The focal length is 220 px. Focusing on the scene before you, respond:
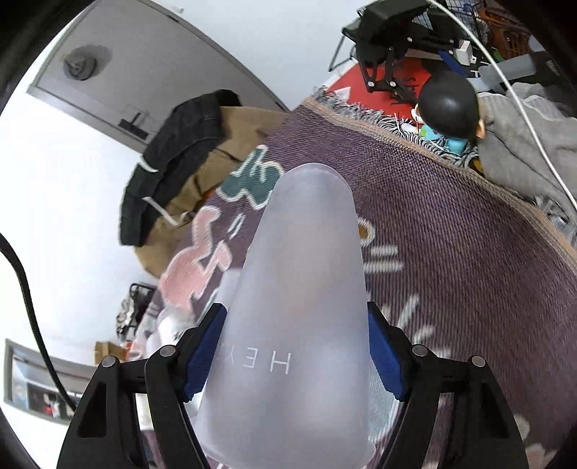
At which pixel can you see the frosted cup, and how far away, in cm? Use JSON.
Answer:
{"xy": [299, 288], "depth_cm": 9.6}

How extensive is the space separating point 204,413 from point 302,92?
145.3 centimetres

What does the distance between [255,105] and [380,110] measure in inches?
56.46

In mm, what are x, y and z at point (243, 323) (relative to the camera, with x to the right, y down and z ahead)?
(-20, 32, 89)

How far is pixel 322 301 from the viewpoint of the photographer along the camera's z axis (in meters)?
0.092

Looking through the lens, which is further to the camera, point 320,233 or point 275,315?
point 320,233

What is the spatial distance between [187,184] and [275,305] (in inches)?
19.85

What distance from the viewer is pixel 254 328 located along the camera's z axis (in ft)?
0.283

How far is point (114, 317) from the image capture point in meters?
1.579

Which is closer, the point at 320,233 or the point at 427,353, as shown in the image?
the point at 427,353

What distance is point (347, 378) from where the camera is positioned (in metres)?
0.072

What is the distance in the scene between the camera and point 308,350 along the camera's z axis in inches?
3.03

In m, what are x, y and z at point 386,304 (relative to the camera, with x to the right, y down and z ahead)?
(0.079, 0.047, 0.171)

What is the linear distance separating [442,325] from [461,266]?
4.8 cm

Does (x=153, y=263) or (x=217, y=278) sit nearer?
(x=217, y=278)

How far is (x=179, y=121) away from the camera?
0.390m

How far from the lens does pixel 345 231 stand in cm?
12.5

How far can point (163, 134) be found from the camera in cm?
41.5
